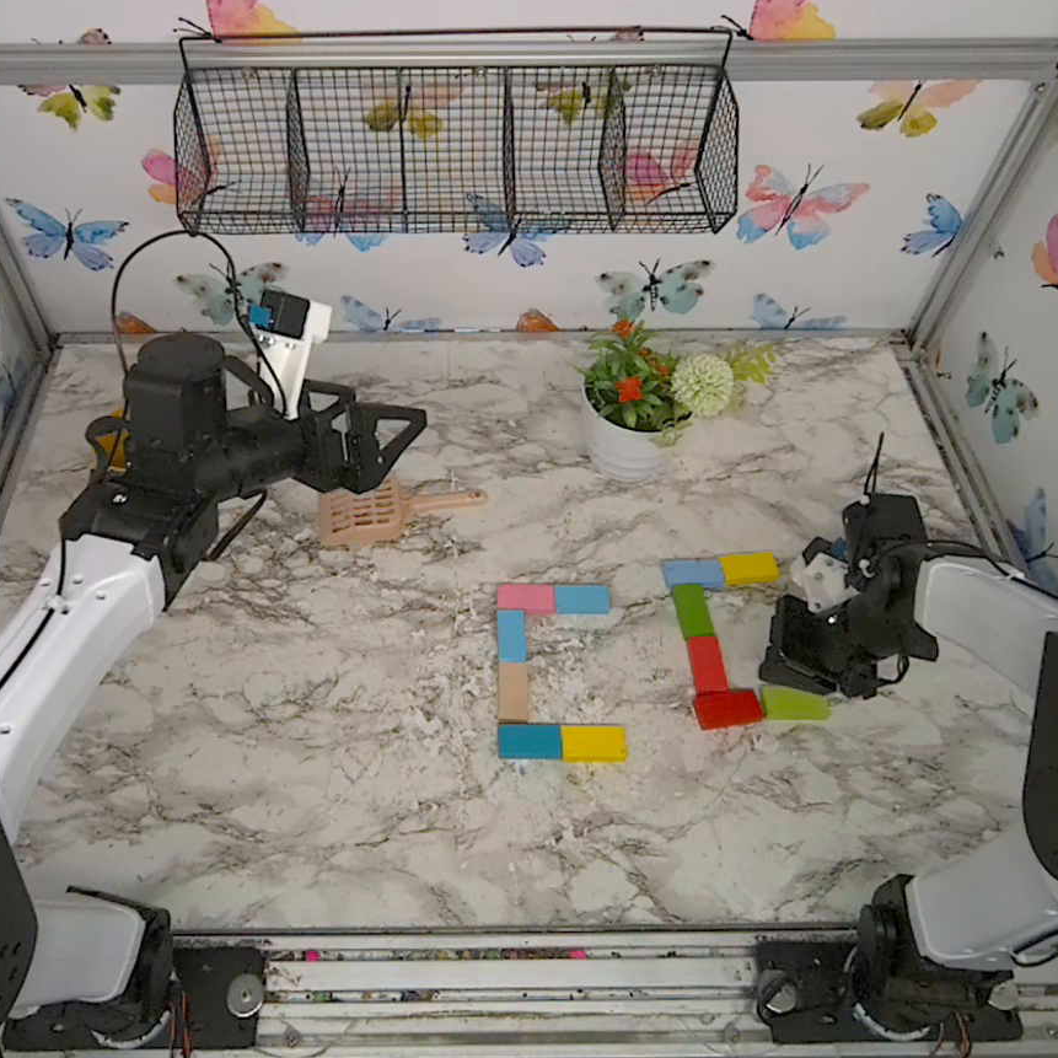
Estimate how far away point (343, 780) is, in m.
0.87
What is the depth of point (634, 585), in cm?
99.6
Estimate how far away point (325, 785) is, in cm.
86.7
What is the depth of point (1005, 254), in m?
1.11
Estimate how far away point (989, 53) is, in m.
0.94
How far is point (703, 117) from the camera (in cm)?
98.3
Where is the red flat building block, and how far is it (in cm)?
(709, 671), 93.6 cm
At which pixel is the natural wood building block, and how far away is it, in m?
(514, 681), 0.921 m
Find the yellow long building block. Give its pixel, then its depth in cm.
(761, 567), 99.5 cm
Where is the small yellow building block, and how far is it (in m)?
(576, 744), 0.882 m
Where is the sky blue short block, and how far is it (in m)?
(569, 600), 0.984 m
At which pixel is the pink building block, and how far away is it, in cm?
(536, 600), 97.9 cm
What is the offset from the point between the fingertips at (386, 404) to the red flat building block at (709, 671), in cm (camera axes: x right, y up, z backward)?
31.8, -26.6, -16.3
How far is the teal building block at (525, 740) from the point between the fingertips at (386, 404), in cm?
36.4
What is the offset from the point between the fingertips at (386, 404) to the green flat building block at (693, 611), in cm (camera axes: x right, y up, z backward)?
31.6, -21.6, -21.5
